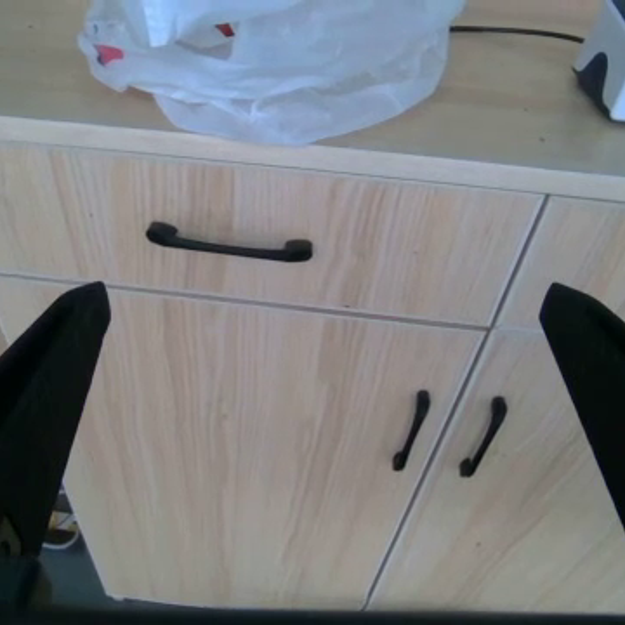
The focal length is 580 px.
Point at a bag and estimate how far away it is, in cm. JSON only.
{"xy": [290, 72], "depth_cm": 36.5}
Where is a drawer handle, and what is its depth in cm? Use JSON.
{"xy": [162, 233], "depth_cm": 44.8}
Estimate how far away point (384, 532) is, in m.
0.769
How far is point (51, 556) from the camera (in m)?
1.126
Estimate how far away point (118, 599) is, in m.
1.005
